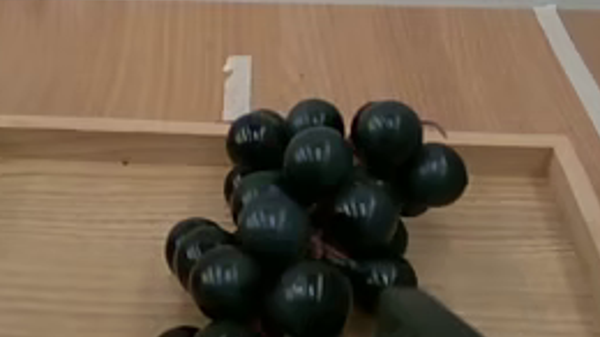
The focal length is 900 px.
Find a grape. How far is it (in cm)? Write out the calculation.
Location: (298, 271)
Edge pixels: (278, 285), (344, 318)
Apparent span = √((344 - 278)² + (318 - 285)²) = 74 px
True span ≈ 1.9 cm
Depth = focal length × true span / apparent span = 900 × 1.9 / 74 = 23.1 cm
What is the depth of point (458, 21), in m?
0.47
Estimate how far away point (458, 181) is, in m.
0.28
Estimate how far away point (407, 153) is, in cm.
28.2
